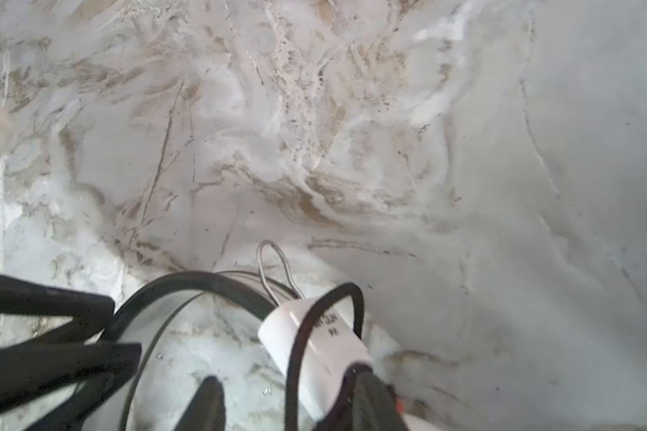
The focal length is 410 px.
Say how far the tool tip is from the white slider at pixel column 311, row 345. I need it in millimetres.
Approx. 42 mm
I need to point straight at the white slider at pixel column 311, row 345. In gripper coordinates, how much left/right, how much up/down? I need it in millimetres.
Right: 9 mm and down: 24 mm
